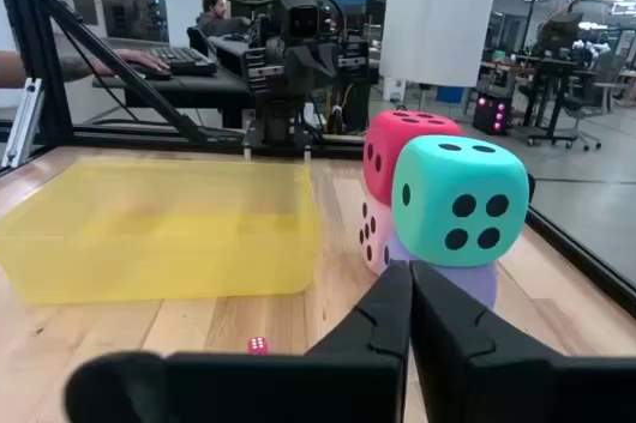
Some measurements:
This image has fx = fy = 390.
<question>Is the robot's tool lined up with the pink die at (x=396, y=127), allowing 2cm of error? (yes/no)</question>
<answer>Yes</answer>
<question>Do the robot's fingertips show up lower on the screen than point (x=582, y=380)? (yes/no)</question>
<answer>No.</answer>
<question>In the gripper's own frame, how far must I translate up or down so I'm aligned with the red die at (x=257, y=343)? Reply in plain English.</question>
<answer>The up/down offset of the red die at (x=257, y=343) from the tool axis, in the gripper's own frame, is 14.8cm down.</answer>
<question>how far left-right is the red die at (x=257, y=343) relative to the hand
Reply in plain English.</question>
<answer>The sideways correction needed to align the end effector with the red die at (x=257, y=343) is 10.0cm to the left.</answer>
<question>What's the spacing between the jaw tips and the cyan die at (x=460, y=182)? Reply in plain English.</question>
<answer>The Euclidean distance from the gripper fingertips to the cyan die at (x=460, y=182) is 15.6cm.</answer>
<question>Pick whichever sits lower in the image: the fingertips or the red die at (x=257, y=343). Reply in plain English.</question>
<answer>The red die at (x=257, y=343) is lower in the image.</answer>
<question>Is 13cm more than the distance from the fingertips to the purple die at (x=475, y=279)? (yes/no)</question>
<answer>No</answer>
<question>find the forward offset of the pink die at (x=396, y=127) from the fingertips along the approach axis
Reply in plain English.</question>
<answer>Along where the gripper points, the separation between its tips and the pink die at (x=396, y=127) is 24.7cm.</answer>
